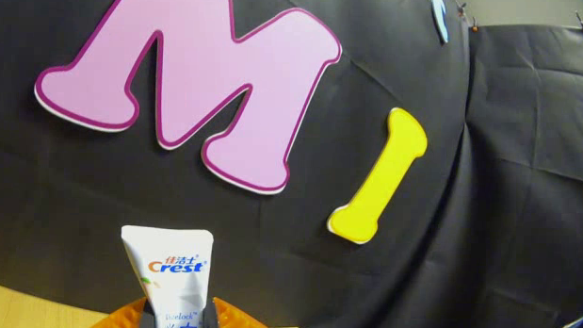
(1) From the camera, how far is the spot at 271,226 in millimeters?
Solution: 451
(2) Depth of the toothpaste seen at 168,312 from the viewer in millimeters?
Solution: 109
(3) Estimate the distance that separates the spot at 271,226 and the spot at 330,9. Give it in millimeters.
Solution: 400
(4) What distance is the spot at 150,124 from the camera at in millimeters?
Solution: 301
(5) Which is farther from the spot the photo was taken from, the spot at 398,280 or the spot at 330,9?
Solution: spot at 398,280
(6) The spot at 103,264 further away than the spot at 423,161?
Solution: no
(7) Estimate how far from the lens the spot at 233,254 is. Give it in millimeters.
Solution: 426
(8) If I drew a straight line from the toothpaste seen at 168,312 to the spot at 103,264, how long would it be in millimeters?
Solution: 290
